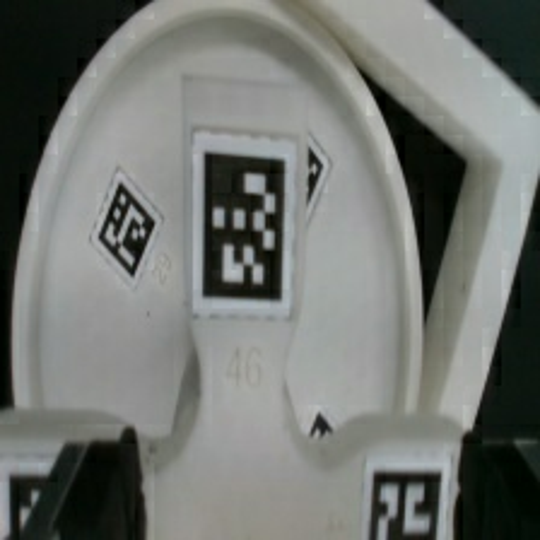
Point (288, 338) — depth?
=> 95 mm
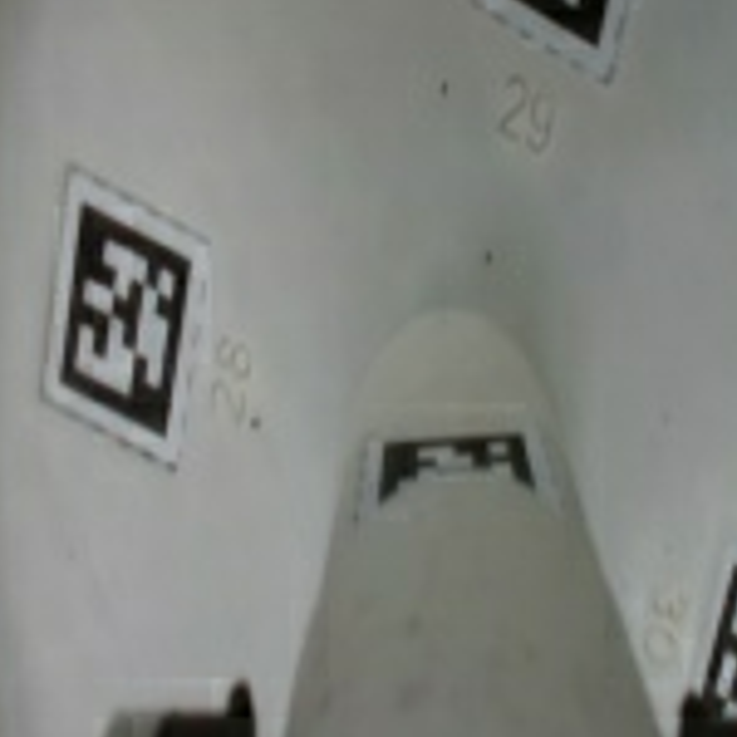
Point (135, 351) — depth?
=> 150 mm
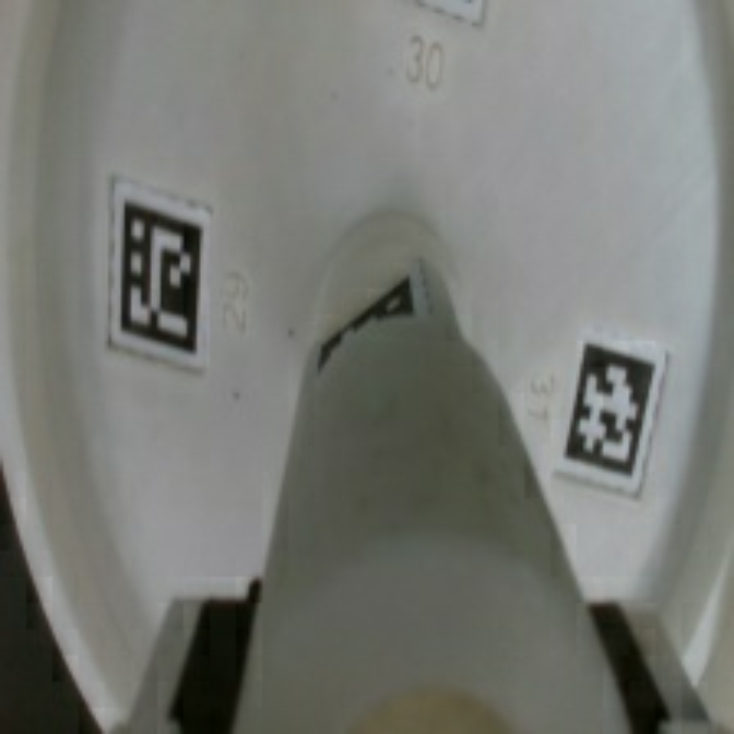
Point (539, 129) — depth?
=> 130 mm
